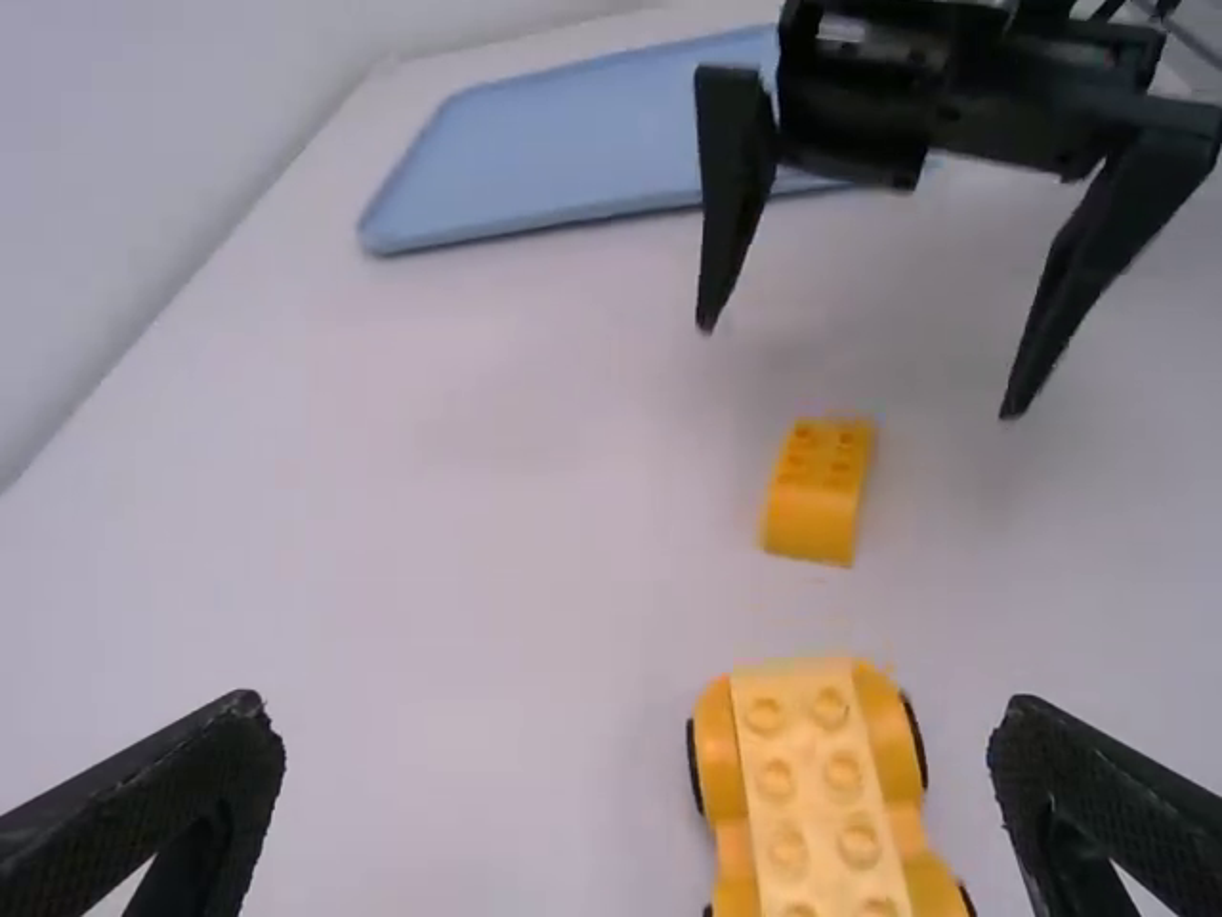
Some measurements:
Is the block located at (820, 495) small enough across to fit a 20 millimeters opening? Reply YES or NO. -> NO
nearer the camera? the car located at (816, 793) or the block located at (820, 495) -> the car
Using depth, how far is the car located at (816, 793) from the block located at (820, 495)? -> 110 millimeters
